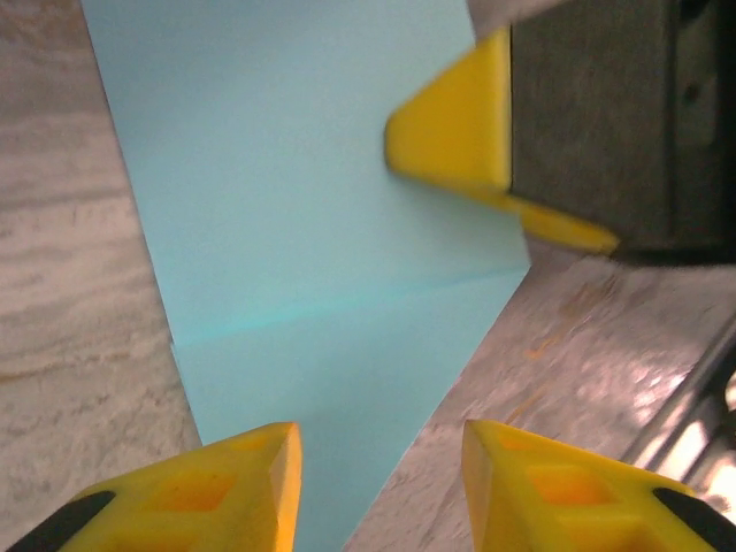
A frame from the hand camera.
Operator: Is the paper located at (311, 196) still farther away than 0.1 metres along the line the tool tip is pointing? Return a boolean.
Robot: false
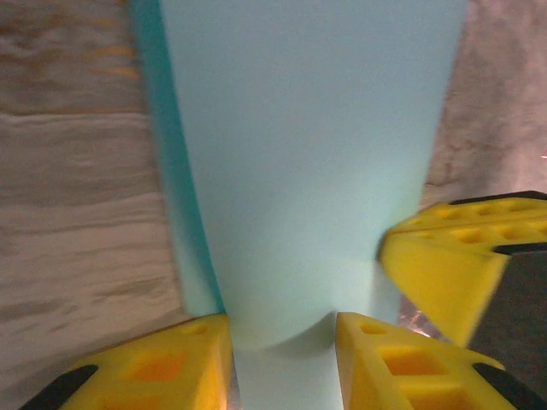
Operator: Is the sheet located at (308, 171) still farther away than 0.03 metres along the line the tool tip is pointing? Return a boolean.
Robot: false
